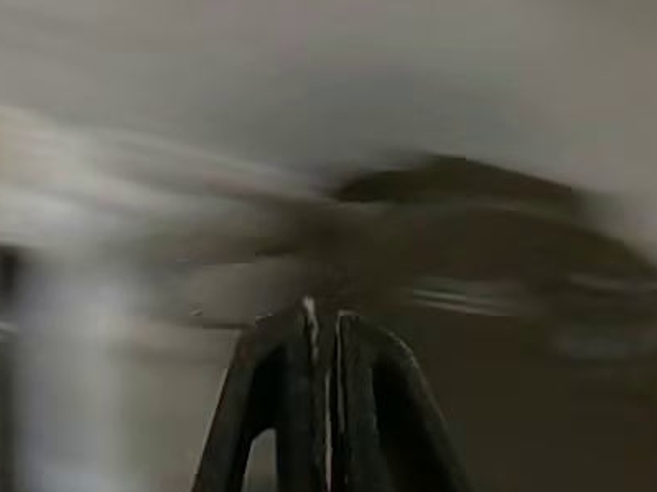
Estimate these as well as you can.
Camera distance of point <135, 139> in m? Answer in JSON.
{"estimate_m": 0.68}
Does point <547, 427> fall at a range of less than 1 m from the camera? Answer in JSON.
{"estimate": true}
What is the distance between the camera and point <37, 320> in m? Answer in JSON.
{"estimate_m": 0.62}
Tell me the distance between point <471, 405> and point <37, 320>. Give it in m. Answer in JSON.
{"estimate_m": 0.26}
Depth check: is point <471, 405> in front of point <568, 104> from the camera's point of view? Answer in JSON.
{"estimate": true}
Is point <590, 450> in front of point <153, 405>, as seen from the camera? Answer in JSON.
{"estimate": true}
